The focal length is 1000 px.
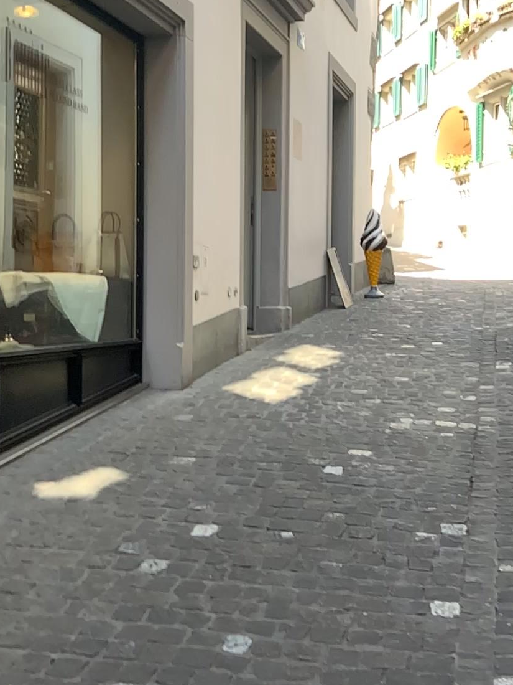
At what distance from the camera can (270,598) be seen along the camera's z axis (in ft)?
9.90

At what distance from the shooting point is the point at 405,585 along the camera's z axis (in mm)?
3100

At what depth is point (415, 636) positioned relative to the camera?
9.10ft

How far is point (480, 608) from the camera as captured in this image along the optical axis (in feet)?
9.58

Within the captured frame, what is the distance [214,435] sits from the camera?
15.9 feet

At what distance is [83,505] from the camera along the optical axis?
3.83 m

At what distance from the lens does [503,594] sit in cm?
300

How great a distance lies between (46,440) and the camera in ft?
15.5

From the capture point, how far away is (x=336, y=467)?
428 centimetres
